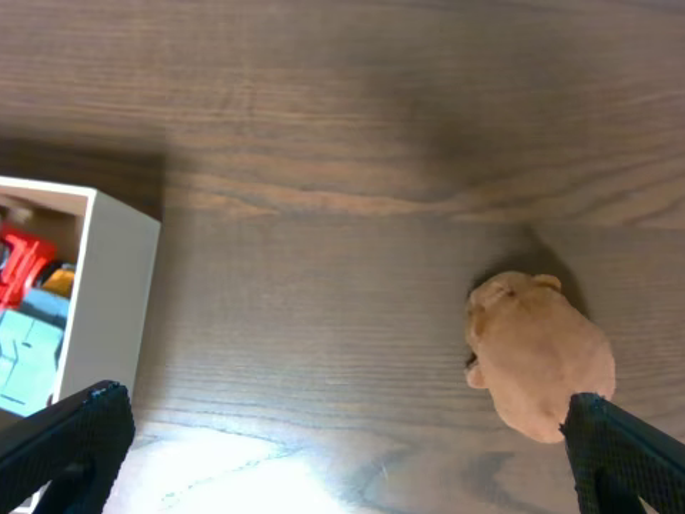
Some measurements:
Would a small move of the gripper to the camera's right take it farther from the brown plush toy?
no
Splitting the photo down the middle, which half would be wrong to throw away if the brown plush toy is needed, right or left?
right
